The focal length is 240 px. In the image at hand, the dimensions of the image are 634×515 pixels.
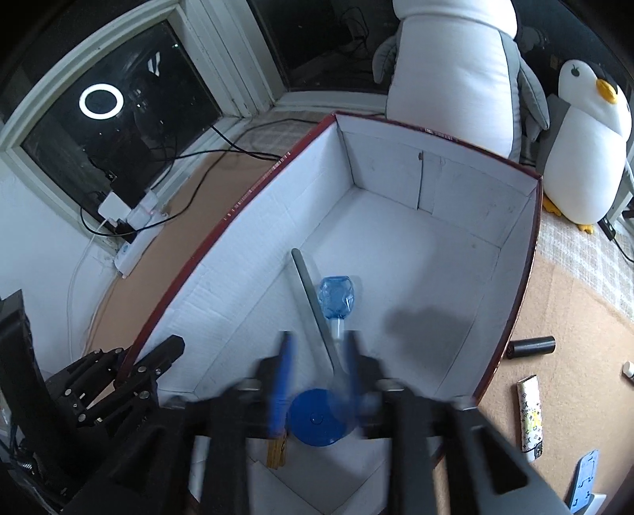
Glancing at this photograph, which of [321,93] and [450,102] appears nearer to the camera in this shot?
[450,102]

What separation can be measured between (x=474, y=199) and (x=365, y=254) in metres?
0.120

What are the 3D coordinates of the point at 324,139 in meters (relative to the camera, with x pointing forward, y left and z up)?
(0.200, -0.006, 0.124)

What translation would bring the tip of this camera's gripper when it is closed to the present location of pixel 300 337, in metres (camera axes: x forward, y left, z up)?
(0.088, 0.018, -0.020)

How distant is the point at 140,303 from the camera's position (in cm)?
29.9

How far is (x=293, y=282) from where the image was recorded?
24.3 centimetres

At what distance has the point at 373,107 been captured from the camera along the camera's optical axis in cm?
34.2

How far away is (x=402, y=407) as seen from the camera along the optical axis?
6.5cm

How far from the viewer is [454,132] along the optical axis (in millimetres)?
189

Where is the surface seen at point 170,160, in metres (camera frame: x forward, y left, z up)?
(0.410, 0.317, 0.244)

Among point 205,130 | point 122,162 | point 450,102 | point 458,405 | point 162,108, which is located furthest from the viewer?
point 205,130

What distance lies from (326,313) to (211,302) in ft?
0.325

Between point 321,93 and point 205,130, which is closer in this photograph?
point 321,93

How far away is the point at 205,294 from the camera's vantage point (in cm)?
17.9

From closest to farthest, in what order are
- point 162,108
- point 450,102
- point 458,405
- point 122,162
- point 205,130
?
point 458,405 < point 450,102 < point 122,162 < point 162,108 < point 205,130

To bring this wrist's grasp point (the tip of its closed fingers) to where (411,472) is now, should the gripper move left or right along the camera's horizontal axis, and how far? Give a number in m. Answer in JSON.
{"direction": "right", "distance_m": 0.021}

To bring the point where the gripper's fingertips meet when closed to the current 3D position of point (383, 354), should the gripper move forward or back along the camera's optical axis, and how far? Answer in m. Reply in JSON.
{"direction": "forward", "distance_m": 0.063}

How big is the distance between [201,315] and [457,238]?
25.1 cm

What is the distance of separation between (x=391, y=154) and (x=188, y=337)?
0.244m

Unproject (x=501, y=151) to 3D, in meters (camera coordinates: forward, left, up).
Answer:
(0.183, -0.198, 0.133)

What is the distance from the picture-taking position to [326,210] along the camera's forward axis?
0.263 metres

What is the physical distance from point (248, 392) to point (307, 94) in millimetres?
533

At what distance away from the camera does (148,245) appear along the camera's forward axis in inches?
13.86

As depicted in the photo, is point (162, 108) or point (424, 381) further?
point (162, 108)

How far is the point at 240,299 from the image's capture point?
0.716ft

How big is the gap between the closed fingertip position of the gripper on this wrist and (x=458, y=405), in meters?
0.080

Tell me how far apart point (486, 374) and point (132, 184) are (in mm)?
489
